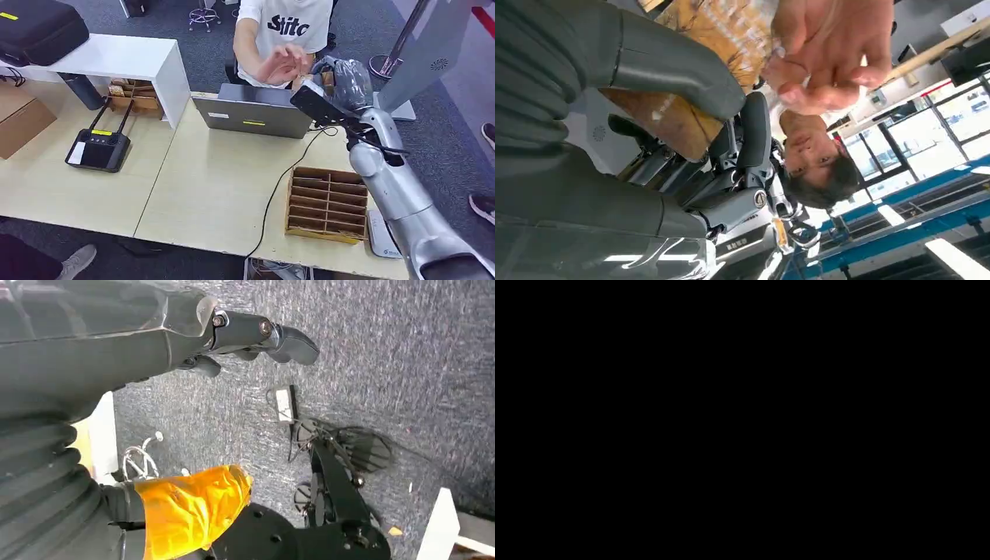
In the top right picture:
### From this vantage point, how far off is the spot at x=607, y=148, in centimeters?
The spot at x=607, y=148 sits about 137.5 centimeters away.

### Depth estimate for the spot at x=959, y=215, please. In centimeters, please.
It's about 366.9 centimeters away.

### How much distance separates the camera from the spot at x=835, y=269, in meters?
Estimated at 4.170 meters.

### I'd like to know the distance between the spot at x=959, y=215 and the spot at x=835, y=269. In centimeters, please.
Just about 199.1 centimeters.

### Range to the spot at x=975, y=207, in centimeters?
361.7 centimeters or so.

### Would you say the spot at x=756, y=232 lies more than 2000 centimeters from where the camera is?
no

